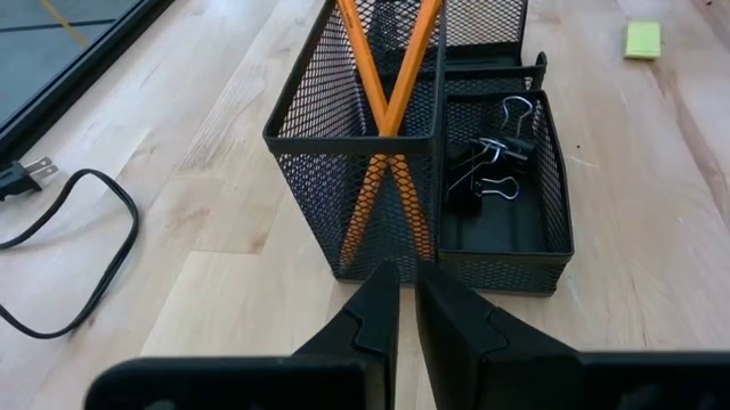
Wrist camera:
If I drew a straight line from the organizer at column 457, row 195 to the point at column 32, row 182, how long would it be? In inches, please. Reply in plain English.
Roughly 12 inches.
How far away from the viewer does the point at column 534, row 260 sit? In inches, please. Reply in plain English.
Roughly 6 inches.
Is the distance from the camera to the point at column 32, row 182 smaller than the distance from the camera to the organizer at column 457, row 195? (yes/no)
no
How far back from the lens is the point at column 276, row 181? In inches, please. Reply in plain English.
Close to 10 inches.
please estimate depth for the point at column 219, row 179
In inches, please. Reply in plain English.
Roughly 10 inches.
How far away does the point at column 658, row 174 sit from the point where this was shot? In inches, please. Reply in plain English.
About 8 inches.
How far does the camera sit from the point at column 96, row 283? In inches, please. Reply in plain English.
Estimated at 9 inches.
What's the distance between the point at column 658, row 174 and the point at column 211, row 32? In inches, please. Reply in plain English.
The distance is about 16 inches.
